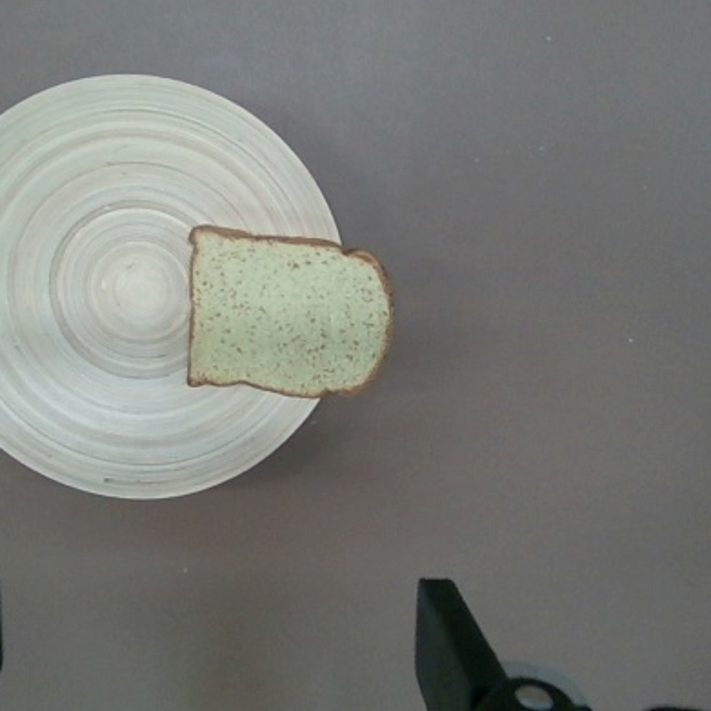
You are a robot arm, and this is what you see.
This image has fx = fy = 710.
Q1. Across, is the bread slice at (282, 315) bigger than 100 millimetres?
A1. Yep

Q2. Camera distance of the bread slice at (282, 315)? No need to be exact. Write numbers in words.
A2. Four hundred eighty-four millimetres

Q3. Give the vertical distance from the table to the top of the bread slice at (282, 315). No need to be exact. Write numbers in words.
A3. Sixty-eight millimetres

